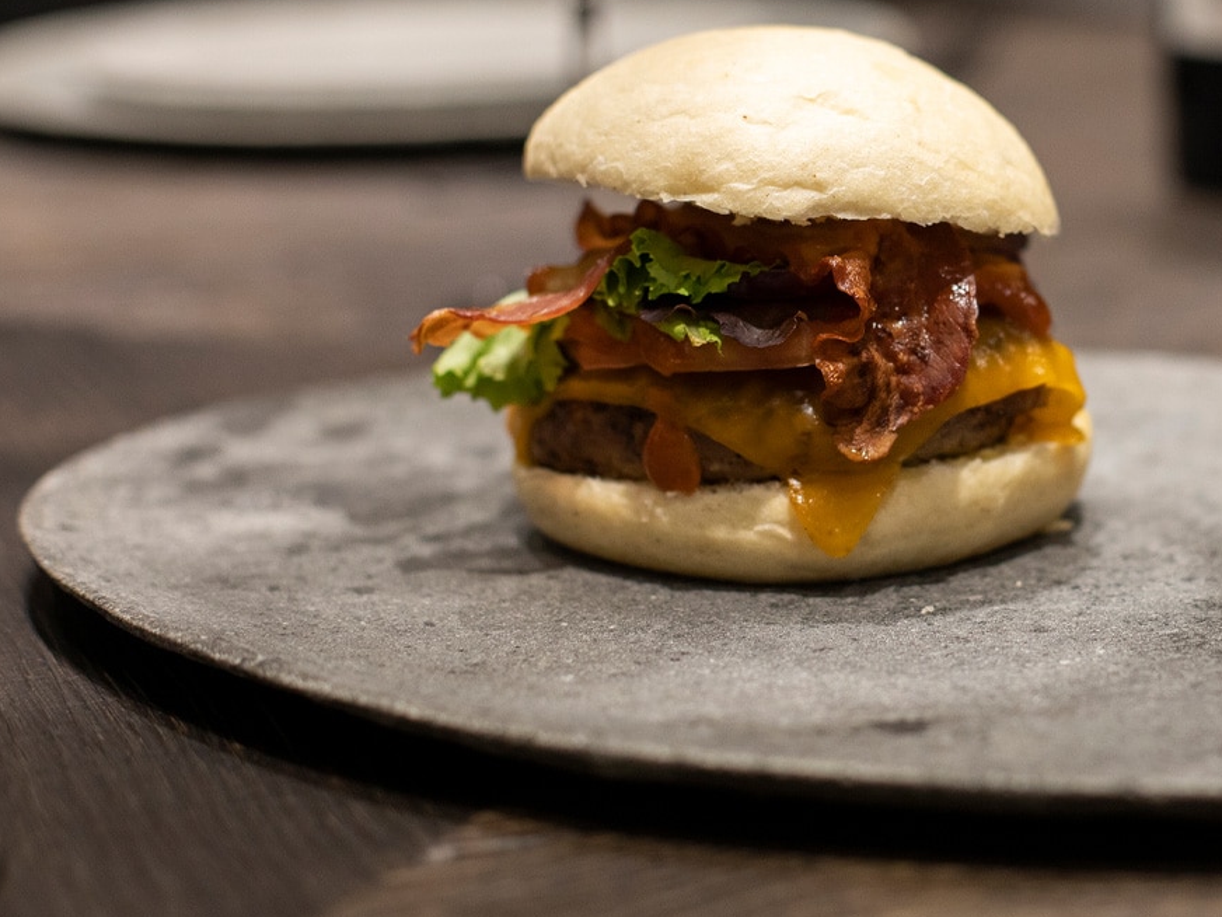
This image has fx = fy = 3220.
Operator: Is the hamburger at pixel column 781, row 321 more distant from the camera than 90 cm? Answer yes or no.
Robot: No
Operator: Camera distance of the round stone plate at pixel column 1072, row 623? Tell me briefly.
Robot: Its depth is about 51.5 cm.
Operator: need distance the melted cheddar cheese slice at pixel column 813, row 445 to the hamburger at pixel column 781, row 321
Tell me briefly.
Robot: Somewhere around 2.2 cm.
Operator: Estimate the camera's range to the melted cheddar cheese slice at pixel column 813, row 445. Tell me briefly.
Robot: About 54.0 cm.
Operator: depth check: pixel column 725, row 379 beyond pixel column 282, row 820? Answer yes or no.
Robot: Yes
